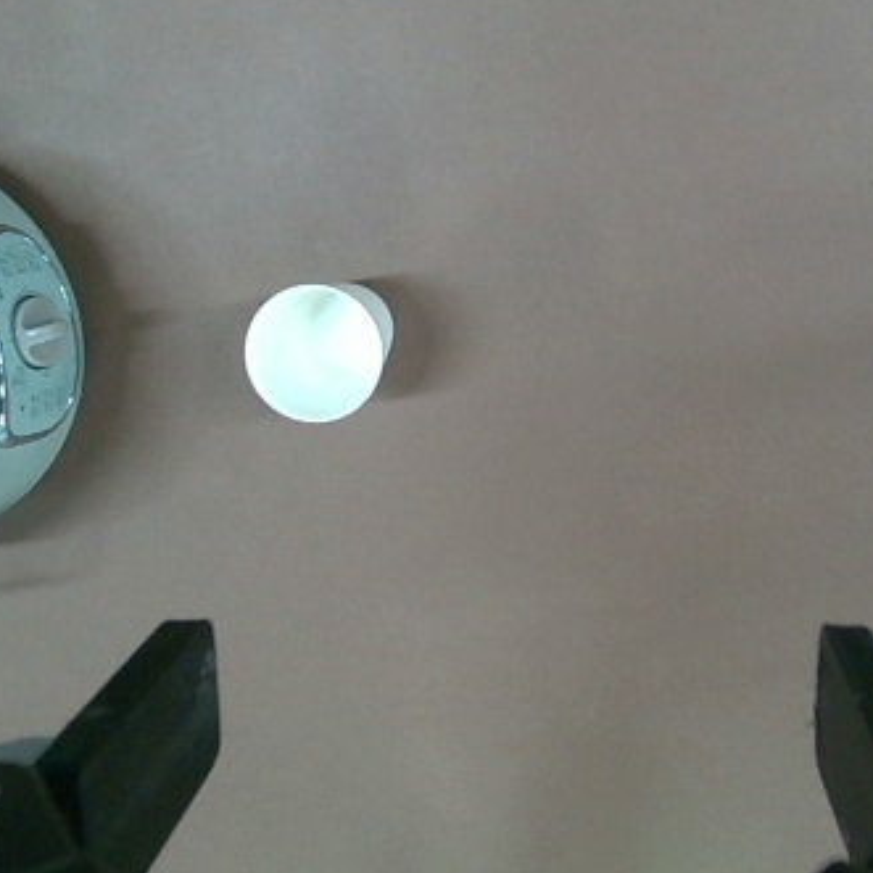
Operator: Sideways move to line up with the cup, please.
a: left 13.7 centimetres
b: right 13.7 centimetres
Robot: a
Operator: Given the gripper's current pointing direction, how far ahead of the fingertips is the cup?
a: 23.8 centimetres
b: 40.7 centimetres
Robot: b
